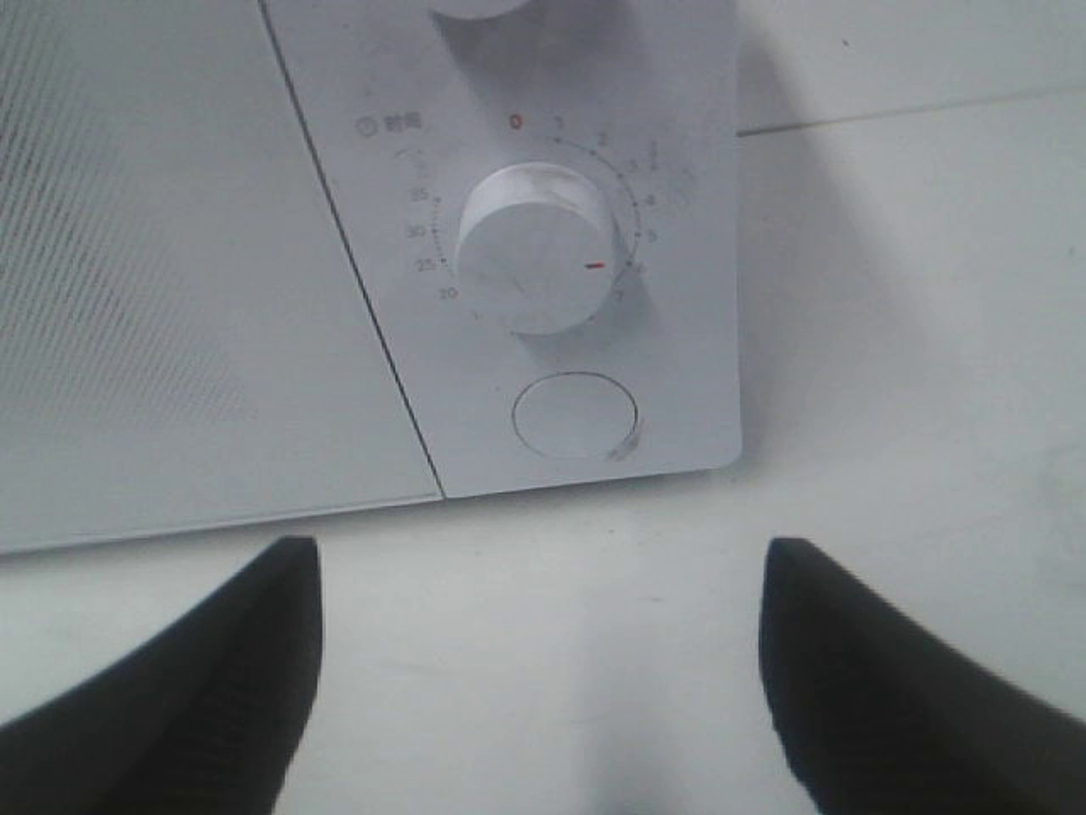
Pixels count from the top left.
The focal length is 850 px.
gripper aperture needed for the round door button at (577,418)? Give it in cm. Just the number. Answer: 3.6
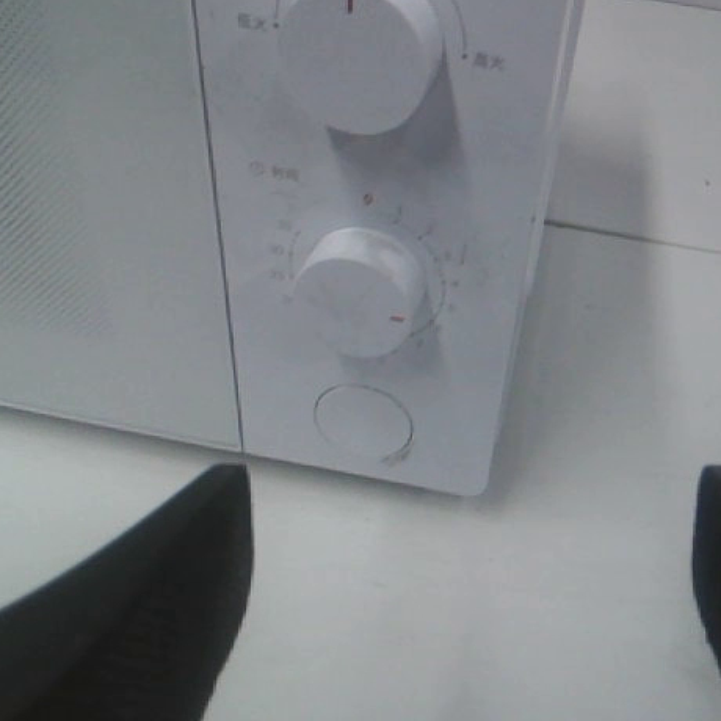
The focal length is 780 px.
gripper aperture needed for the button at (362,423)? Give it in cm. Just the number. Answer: 3.4
